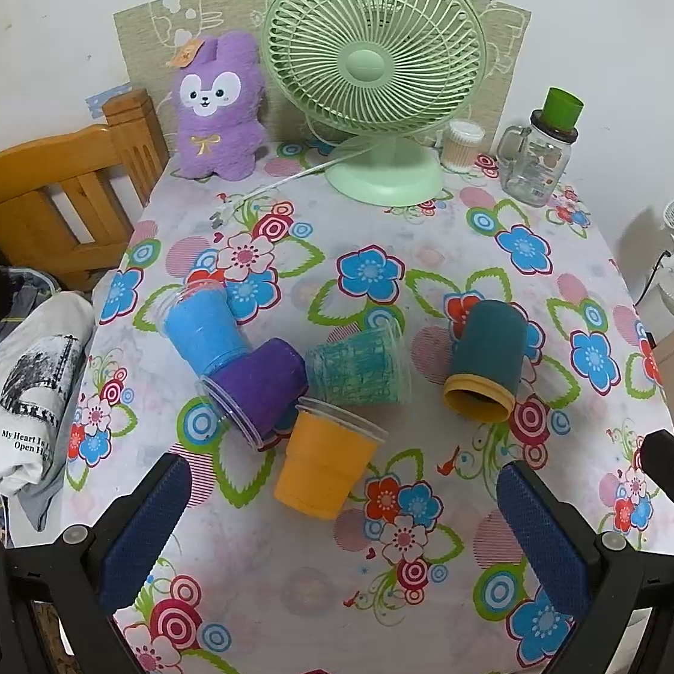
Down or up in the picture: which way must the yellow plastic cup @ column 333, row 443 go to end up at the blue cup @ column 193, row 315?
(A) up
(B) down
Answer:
A
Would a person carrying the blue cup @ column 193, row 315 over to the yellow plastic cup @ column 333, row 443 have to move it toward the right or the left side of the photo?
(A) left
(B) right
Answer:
B
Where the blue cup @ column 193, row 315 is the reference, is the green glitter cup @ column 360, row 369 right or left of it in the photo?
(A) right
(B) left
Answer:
A
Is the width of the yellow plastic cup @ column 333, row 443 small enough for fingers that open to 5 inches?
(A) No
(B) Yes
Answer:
B
